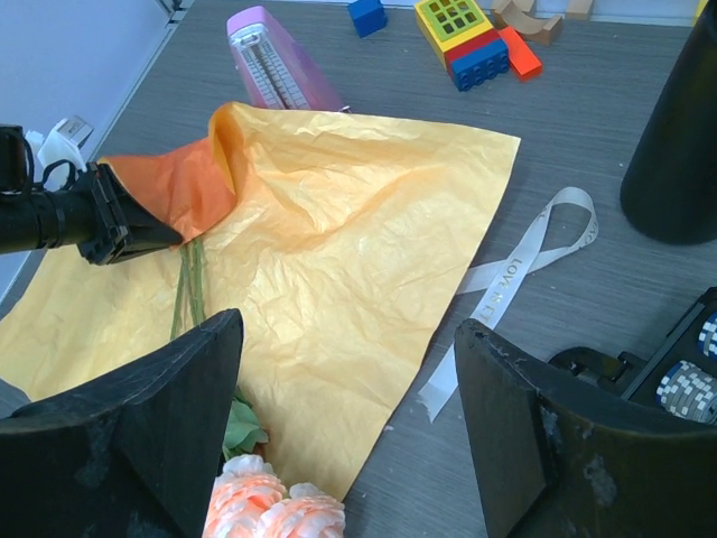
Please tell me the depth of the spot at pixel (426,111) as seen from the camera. roughly 58.4 centimetres
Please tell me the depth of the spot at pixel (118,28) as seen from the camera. roughly 80.1 centimetres
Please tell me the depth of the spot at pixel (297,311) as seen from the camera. roughly 51.9 centimetres
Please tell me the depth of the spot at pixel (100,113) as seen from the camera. roughly 78.8 centimetres
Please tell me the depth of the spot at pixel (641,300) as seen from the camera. roughly 43.2 centimetres
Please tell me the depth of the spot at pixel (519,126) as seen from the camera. roughly 53.8 centimetres
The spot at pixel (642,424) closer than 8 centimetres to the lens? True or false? true
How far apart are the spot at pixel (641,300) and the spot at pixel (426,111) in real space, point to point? roughly 31.6 centimetres
